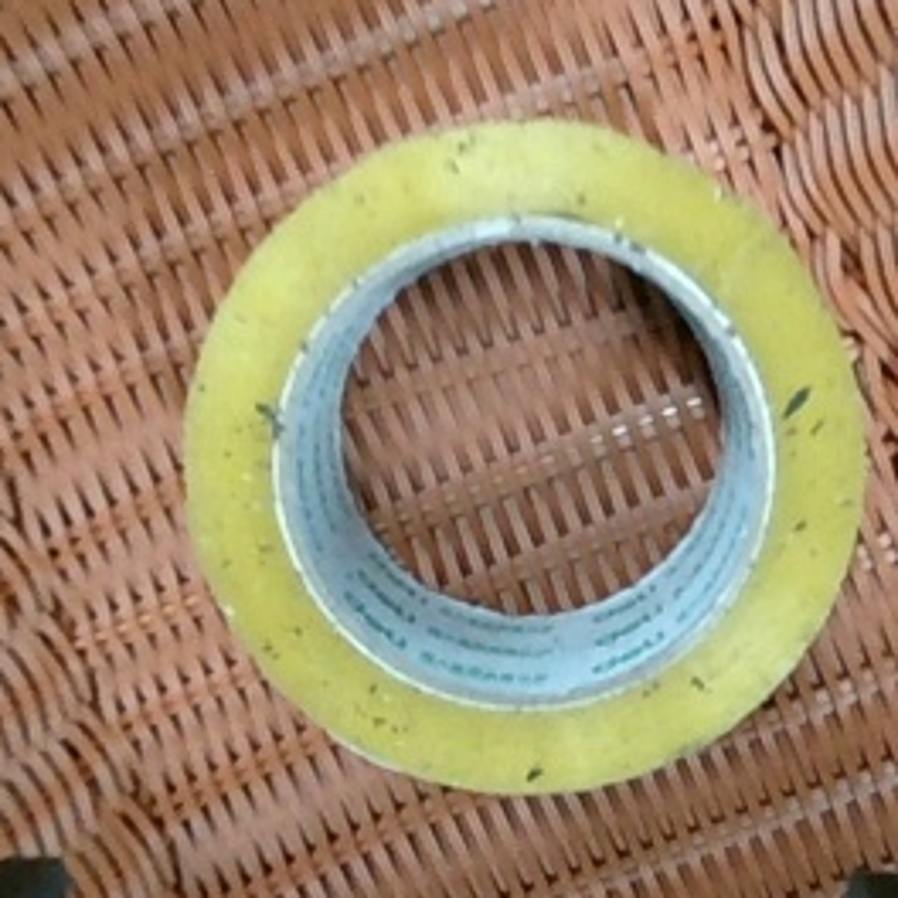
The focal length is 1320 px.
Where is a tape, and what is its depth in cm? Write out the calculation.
Pixel: (811, 501)
Edge pixels: (185, 457), (865, 457)
Apparent span = 865 - 185 = 680 px
Actual span ~ 11.2 cm
Distance = focal length * actual span / apparent span = 1320 * 11.2 / 680 = 21.7 cm
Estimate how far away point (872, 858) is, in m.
0.283
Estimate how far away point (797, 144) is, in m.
0.256
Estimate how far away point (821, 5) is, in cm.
23.6
